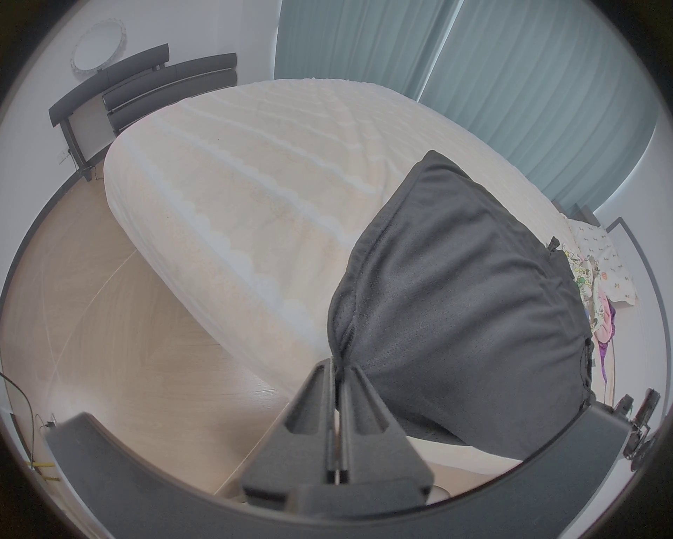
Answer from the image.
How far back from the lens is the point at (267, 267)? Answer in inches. 5.0
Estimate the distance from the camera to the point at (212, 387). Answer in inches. 15.2
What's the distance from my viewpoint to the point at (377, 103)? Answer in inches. 18.8
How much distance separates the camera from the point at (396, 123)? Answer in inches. 14.8
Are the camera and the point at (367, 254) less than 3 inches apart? no
